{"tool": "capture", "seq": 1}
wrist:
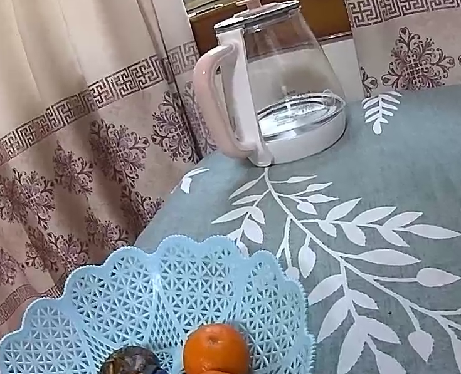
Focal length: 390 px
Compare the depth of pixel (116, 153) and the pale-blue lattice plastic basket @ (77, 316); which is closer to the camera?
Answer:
Looking at pixel (116, 153) and the pale-blue lattice plastic basket @ (77, 316), the camera sits closer to the pale-blue lattice plastic basket @ (77, 316).
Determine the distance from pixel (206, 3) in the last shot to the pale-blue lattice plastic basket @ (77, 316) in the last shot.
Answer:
The real-world distance between pixel (206, 3) in the last shot and the pale-blue lattice plastic basket @ (77, 316) in the last shot is approximately 689 millimetres.
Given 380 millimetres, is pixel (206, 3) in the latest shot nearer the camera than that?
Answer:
No
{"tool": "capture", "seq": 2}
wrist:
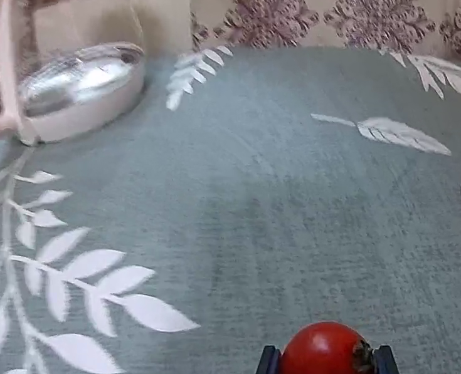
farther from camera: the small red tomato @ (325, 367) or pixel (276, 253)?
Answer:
Seen from the camera, of the small red tomato @ (325, 367) and pixel (276, 253) the further one is pixel (276, 253).
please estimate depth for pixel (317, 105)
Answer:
The range from the camera to pixel (317, 105) is 332 millimetres.
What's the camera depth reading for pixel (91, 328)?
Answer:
The camera sees pixel (91, 328) at a depth of 179 millimetres.
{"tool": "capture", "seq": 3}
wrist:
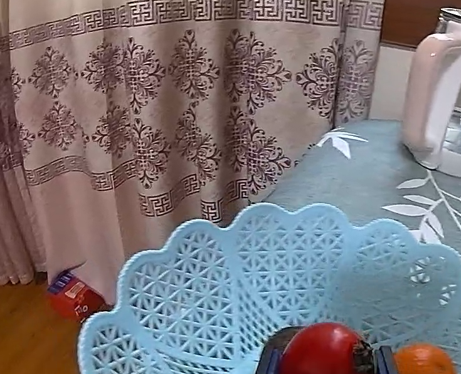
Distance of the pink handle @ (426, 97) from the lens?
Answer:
The distance between the lens and the pink handle @ (426, 97) is 340 millimetres.
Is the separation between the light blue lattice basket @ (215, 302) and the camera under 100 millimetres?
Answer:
No
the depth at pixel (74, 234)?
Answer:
From the viewpoint of this photo, pixel (74, 234) is 1200 millimetres away.
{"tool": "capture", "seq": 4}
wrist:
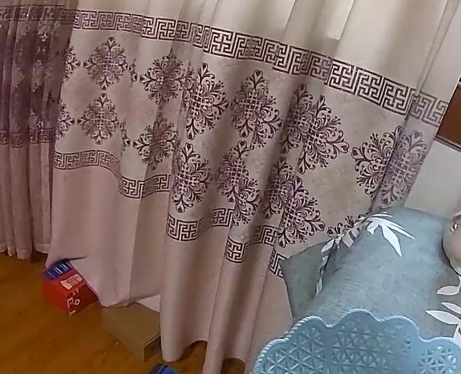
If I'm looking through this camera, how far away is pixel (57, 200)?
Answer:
Seen from the camera, pixel (57, 200) lies at a depth of 1135 millimetres.
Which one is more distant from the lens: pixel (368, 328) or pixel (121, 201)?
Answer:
Of pixel (368, 328) and pixel (121, 201), the more remote from the camera is pixel (121, 201).
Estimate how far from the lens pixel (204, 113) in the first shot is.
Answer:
Looking through the camera, pixel (204, 113) in the first shot is about 427 millimetres away.
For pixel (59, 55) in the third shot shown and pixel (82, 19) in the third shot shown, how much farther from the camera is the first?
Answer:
The distance from the camera to pixel (59, 55) in the third shot shown minus the distance to pixel (82, 19) in the third shot shown comes out to 161 millimetres.
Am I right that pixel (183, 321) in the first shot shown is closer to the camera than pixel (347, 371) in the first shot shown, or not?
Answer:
No
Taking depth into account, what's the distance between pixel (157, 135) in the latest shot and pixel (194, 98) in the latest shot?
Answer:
The estimated distance from pixel (194, 98) in the latest shot to pixel (157, 135) in the latest shot is 234 millimetres.
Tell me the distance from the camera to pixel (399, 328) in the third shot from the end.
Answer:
The scene depth at pixel (399, 328) in the third shot from the end is 160 millimetres.
